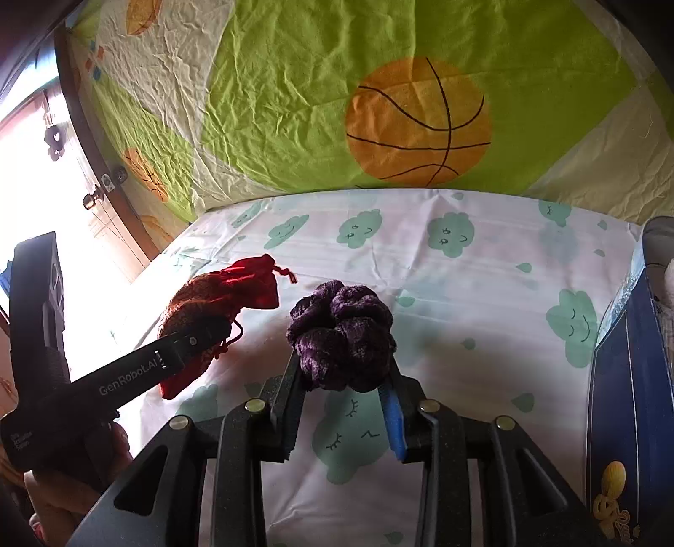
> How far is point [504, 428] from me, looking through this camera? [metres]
Around 0.059 m.
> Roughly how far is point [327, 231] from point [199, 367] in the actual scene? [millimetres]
It comes to 188 mm.
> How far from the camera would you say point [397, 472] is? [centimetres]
Maybe 10.0 cm.
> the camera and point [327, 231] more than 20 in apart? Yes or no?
No.
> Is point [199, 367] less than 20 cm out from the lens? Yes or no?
Yes.
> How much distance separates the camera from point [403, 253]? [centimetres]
Somewhere near 21.0 cm.
